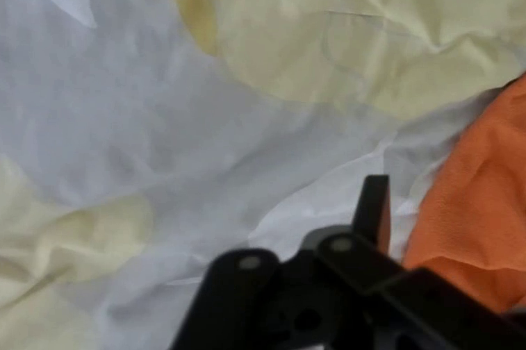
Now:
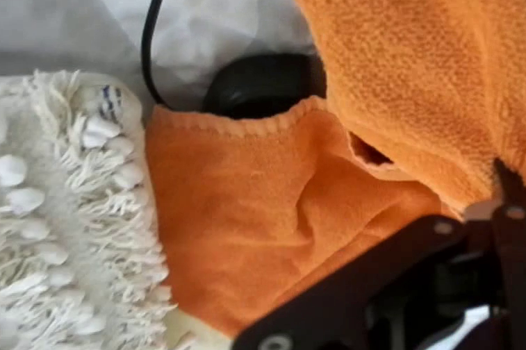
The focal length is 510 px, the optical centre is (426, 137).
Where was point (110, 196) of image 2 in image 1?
out of view
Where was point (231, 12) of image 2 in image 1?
hidden
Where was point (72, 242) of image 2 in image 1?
out of view
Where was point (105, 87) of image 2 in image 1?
out of view
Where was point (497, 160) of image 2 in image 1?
moved
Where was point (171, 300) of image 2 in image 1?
out of view
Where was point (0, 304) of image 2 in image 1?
out of view
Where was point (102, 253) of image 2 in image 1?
out of view
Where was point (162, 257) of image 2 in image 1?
out of view
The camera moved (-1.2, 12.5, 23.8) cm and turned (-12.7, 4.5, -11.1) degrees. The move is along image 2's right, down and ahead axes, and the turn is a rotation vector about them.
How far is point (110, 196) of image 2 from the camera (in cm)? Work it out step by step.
Same point in image 1: out of view, so can't triangulate
Depth by eye ≈ 27.3 cm
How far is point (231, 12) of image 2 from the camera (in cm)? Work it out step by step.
Same point in image 1: hidden, so can't triangulate
Depth by eye ≈ 30.7 cm
